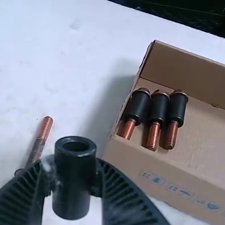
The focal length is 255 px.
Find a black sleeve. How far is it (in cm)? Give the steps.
Pixel: (75, 184)
Edge pixels: (69, 219), (77, 136)
Apparent span = √((77 − 69)² + (219 − 136)²) = 83 px
True span ≈ 4.2 cm
Depth = focal length × true span ÷ apparent span = 255 × 4.2 ÷ 83 = 12.9 cm
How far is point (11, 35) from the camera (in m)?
0.310
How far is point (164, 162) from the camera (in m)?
0.173
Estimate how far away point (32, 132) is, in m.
0.232
